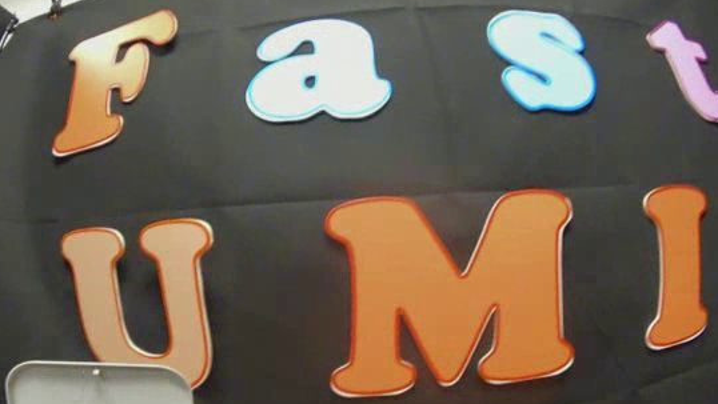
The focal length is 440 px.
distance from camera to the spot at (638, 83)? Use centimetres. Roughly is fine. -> 68 centimetres.
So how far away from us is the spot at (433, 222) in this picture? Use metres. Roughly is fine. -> 0.63 metres.
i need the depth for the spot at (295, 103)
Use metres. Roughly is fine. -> 0.74 metres.
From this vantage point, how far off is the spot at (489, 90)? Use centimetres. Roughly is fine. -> 70 centimetres.
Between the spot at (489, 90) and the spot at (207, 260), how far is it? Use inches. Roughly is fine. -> 23 inches.
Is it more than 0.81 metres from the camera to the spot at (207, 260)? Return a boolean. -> False
